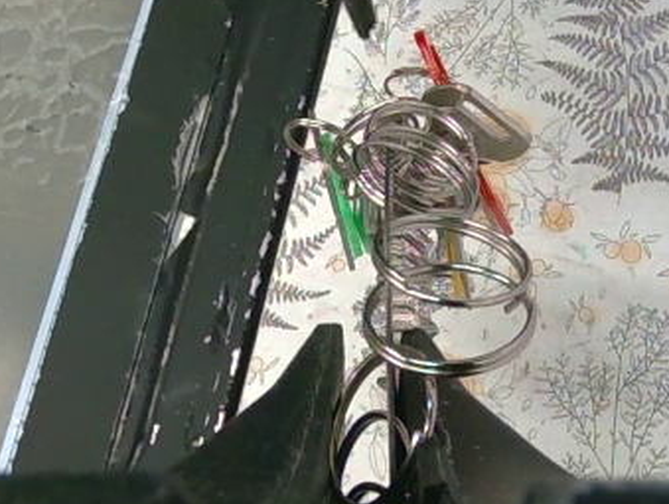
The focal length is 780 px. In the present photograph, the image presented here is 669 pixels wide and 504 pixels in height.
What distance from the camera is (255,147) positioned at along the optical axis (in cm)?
48.0

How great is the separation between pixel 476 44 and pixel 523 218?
11.5cm

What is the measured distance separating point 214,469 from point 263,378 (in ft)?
1.185

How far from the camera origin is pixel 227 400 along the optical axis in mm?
440

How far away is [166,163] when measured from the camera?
48.7cm

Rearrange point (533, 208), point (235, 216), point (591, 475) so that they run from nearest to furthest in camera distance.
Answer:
point (591, 475)
point (533, 208)
point (235, 216)

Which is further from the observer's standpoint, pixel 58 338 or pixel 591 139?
pixel 58 338

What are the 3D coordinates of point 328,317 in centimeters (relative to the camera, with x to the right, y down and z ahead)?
(-0.3, 3.7, 44.0)

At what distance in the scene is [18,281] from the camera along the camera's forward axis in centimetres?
48.9

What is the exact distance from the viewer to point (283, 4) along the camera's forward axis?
505 mm

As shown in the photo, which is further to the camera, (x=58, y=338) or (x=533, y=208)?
(x=58, y=338)

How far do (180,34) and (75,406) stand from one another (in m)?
0.244

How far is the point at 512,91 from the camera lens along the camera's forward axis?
0.453 meters

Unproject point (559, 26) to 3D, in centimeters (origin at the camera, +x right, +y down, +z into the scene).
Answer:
(13.6, -13.5, 45.8)

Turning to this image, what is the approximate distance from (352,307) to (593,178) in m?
0.154

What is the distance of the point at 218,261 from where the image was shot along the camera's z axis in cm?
46.4

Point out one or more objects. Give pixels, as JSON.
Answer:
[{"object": "keyring", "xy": [433, 287]}]

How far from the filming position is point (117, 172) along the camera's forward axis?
0.493 meters
